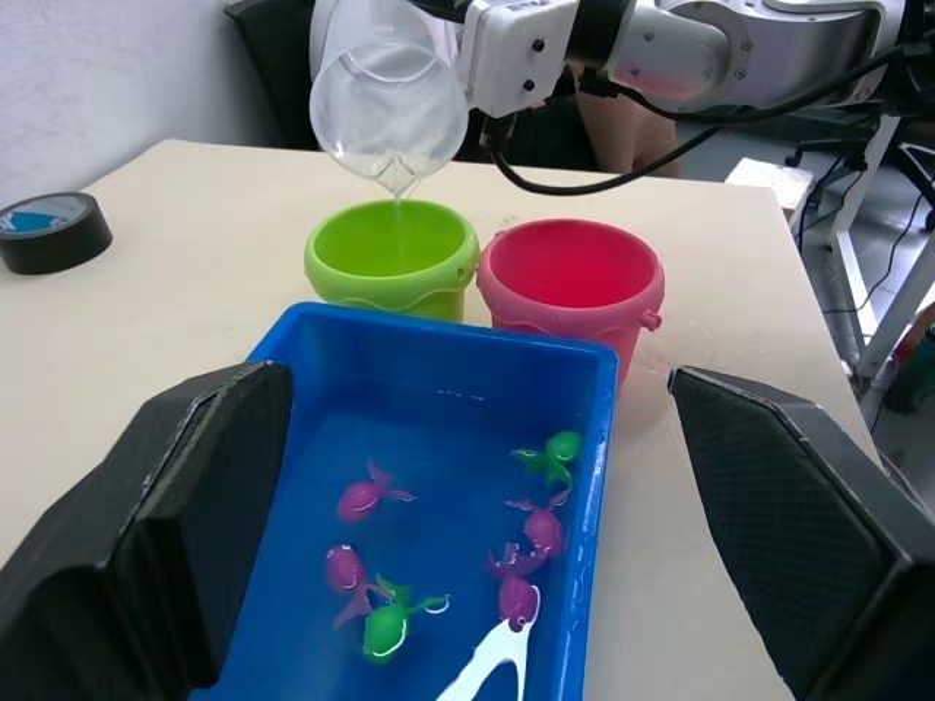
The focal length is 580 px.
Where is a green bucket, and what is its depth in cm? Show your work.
Position in the image: (387, 256)
Edge pixels: (309, 241), (475, 267)
Span in the image = √((475 - 309)² + (267 - 241)²) = 168 px
Physical span ≈ 11.8 cm
Depth = focal length · physical span / span in the image = 580 · 11.8 / 168 = 40.7 cm
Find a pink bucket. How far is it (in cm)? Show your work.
Position in the image: (573, 278)
Edge pixels: (488, 246), (659, 324)
Span in the image = √((659 - 488)² + (324 - 246)²) = 188 px
Physical span ≈ 12.4 cm
Depth = focal length · physical span / span in the image = 580 · 12.4 / 188 = 38.3 cm
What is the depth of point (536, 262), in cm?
41.7
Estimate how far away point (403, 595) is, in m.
0.28
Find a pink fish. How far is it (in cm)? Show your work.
Position in the image: (361, 497)
Edge pixels: (357, 520), (392, 479)
Span in the image = √((392 - 357)² + (520 - 479)²) = 54 px
Physical span ≈ 3.1 cm
Depth = focal length · physical span / span in the image = 580 · 3.1 / 54 = 33.3 cm
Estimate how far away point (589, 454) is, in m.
0.26
